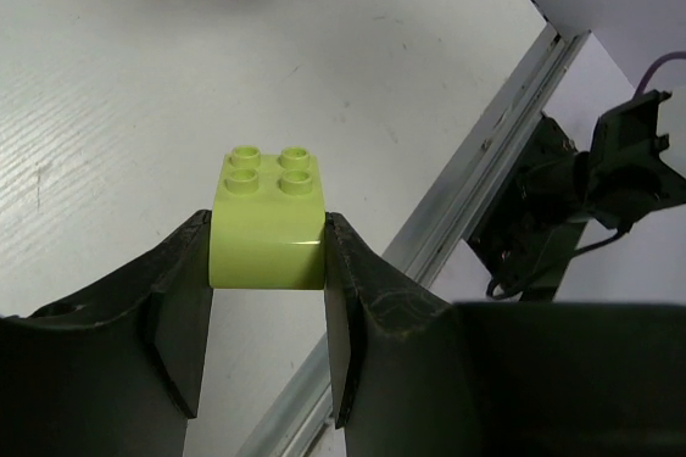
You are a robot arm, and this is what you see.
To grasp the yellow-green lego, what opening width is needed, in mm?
Around 32 mm.
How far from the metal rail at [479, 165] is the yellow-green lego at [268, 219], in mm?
Around 397 mm.
